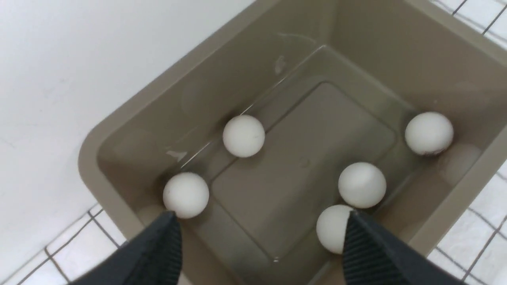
Q1. how far is the ball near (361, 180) from the camera along each axis (x right, y down, z forward)? give three numbers in centimetres.
A1. (8.9, 2.8, 29.9)

